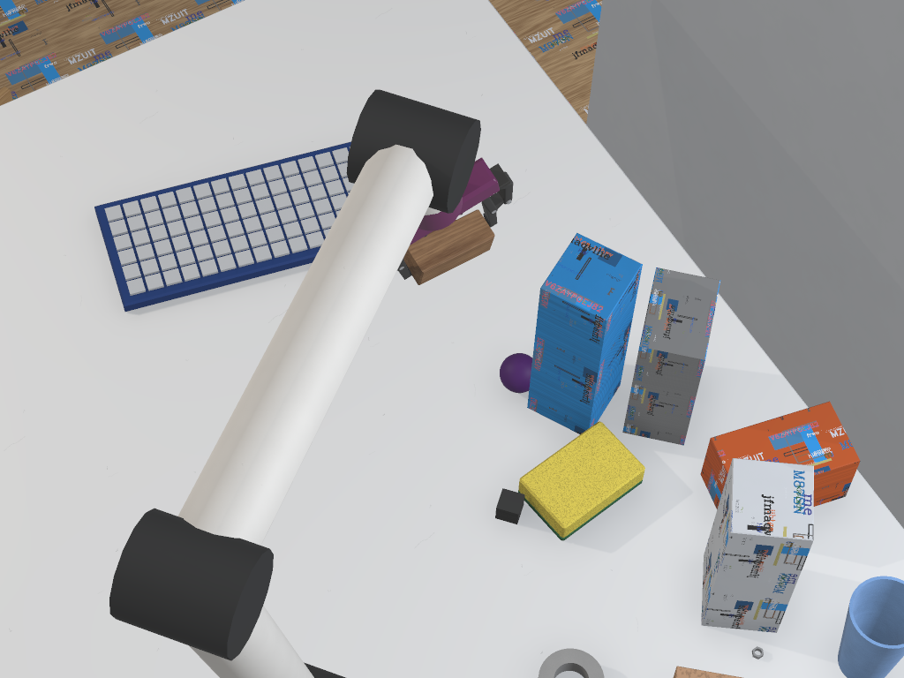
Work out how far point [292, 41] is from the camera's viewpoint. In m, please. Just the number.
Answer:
2.3
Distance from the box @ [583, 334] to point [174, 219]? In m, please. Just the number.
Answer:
0.5
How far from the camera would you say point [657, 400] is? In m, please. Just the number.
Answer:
1.9
